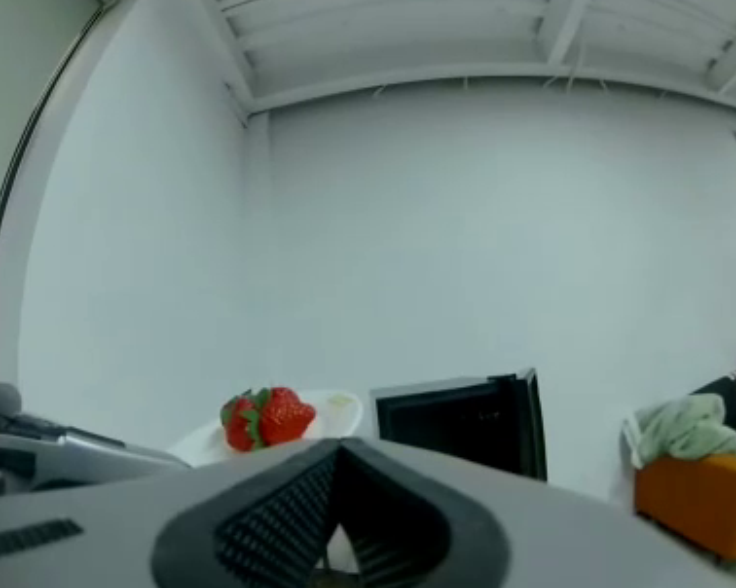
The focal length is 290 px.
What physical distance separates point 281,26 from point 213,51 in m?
0.389

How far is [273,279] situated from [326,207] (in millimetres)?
439

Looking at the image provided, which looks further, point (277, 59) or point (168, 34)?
point (277, 59)

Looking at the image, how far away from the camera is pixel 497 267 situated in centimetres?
131.4

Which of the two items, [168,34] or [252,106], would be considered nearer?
[168,34]

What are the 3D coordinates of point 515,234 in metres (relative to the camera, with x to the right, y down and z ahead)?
(0.713, -0.282, 1.340)

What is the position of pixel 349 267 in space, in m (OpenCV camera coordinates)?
(-0.084, -0.121, 1.341)

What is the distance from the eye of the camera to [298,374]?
1.259m

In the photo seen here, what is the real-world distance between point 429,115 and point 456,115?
6.19 inches

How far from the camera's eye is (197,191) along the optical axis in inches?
39.44

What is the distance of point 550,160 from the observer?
4.636 ft

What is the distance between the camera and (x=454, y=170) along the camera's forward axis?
1.416 m

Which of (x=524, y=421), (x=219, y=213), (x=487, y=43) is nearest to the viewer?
(x=524, y=421)

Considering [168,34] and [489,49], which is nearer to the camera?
[168,34]

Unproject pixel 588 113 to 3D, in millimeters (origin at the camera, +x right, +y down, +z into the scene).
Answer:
(1434, -1129, 1471)

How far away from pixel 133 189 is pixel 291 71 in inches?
49.89

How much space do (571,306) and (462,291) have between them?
55.1 cm

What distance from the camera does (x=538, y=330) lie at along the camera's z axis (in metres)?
1.254

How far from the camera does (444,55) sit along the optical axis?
54.52 inches

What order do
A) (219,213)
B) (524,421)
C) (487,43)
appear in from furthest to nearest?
(487,43) > (219,213) > (524,421)

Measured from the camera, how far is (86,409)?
0.453 meters

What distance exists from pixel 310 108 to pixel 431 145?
748 millimetres

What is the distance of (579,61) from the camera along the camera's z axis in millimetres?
1313
